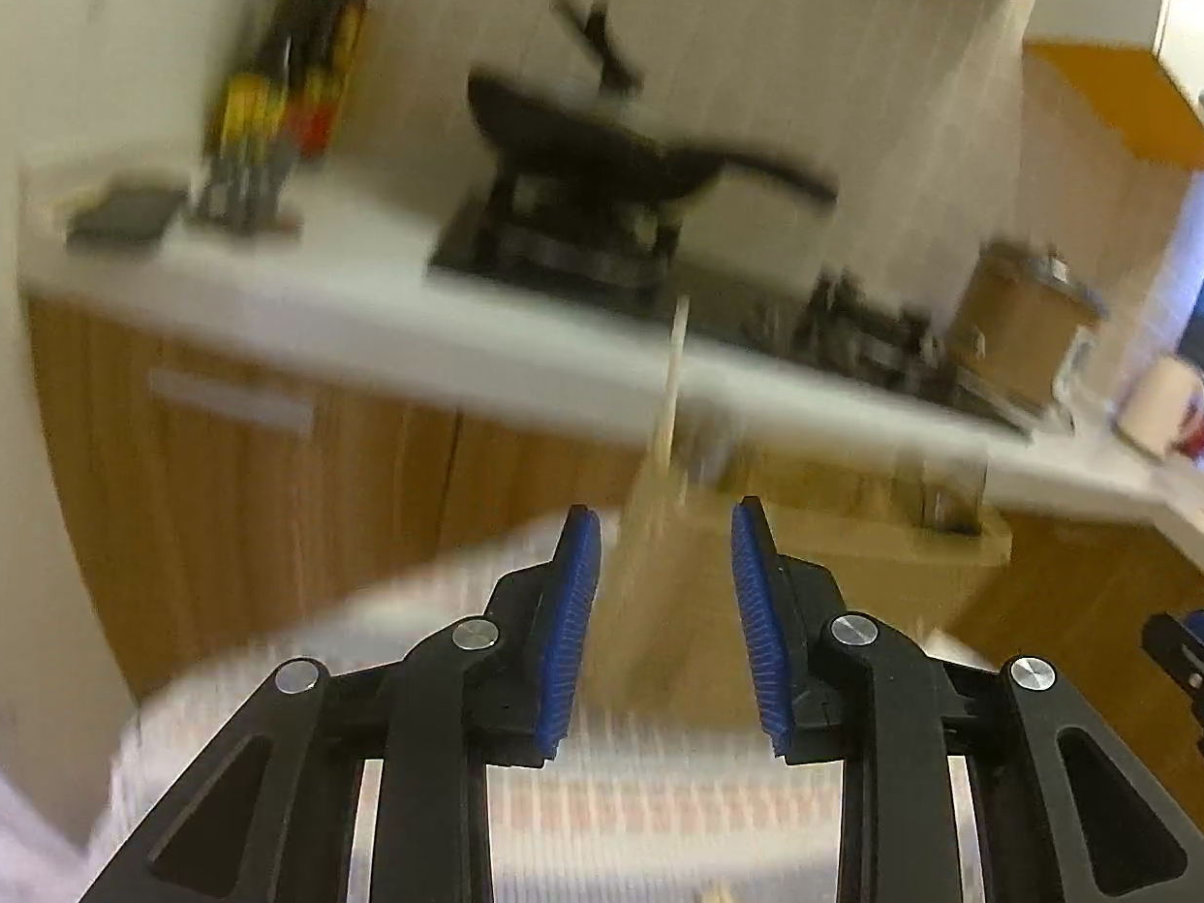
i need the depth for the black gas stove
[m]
0.743 m.
